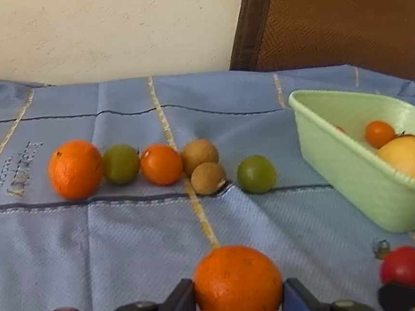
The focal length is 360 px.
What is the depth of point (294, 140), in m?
0.352
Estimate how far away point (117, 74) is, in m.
0.429
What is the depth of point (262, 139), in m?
0.339
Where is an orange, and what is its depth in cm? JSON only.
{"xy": [237, 288], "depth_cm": 13.8}
